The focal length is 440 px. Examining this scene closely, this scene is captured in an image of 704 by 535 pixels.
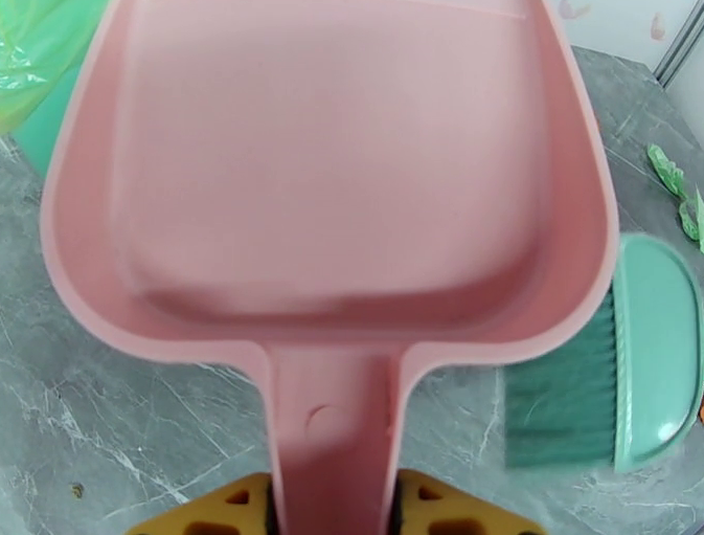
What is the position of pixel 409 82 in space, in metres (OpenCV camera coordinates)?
(0.017, -0.053, 0.117)

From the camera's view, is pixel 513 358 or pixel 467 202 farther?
pixel 467 202

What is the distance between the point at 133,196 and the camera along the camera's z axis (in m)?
0.10

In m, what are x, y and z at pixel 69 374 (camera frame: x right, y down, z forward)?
(-0.225, 0.085, 0.288)

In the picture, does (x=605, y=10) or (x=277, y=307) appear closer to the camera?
(x=277, y=307)

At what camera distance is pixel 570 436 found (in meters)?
0.19

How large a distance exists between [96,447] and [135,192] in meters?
0.26

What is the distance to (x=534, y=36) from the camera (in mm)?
121

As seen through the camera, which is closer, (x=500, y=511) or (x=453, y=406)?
(x=500, y=511)

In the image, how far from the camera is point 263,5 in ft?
0.38

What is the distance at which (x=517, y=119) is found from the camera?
0.12 meters

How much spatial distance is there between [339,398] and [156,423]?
0.899 ft

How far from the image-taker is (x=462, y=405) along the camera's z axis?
12.70 inches

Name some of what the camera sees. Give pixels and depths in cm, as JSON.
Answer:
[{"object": "pink dustpan", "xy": [328, 155], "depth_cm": 11.2}]

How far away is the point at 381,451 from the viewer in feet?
0.23

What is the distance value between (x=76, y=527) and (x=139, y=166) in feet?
0.98

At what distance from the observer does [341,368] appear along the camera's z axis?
70 mm

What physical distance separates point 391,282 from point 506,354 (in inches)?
1.64
